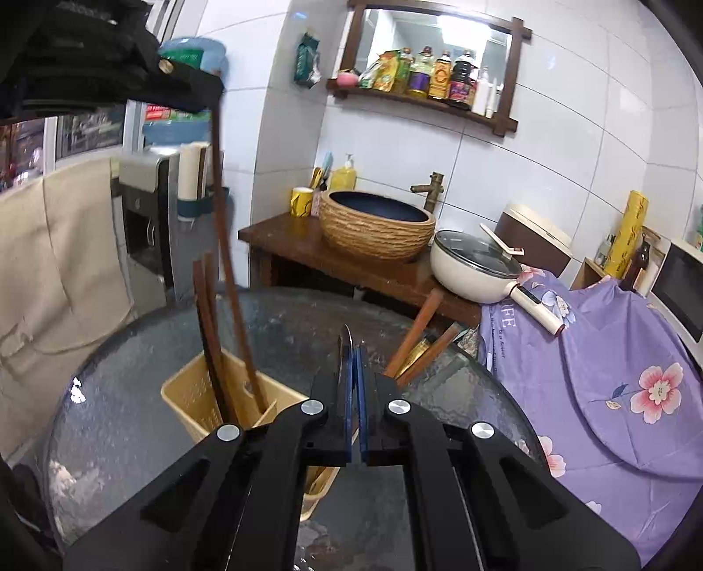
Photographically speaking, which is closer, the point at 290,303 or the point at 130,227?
the point at 290,303

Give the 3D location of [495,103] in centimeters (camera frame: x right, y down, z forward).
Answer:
(54.7, -68.0, 74.9)

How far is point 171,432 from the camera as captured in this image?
25.3cm

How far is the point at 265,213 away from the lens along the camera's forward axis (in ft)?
3.14

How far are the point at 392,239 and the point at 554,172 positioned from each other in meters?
0.76

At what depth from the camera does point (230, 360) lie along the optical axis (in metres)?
0.21

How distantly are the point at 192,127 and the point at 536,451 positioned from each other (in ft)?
3.94

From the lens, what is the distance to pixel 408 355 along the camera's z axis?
15.6cm

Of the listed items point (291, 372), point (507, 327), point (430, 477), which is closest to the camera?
point (430, 477)

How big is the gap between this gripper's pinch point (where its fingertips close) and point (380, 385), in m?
0.04

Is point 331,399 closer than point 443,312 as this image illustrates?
Yes

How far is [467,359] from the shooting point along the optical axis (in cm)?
50.0

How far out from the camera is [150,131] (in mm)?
599

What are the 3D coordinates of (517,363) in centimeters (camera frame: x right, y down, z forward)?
(43.1, 20.8, 58.3)

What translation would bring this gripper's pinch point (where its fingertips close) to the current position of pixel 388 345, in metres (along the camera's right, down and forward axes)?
(0.069, 0.082, 0.373)

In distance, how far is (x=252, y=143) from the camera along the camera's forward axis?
2.511ft

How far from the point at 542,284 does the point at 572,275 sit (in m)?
0.50

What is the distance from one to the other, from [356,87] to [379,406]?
111.8 cm

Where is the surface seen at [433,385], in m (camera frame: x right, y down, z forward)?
(0.143, 0.177, 0.430)

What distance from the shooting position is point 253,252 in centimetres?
95.8

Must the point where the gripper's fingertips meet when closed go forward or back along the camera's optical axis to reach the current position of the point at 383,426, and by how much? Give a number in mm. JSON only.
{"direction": "back", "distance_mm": 57}

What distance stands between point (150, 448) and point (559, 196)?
1.36 metres

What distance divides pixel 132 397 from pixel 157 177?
63.1 centimetres

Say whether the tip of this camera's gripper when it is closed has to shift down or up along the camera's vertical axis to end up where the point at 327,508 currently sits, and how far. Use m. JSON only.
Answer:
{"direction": "down", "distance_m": 0.218}

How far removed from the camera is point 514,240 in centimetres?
75.5

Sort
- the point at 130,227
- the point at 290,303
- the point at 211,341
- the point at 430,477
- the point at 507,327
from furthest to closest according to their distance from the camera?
the point at 130,227 → the point at 507,327 → the point at 290,303 → the point at 211,341 → the point at 430,477
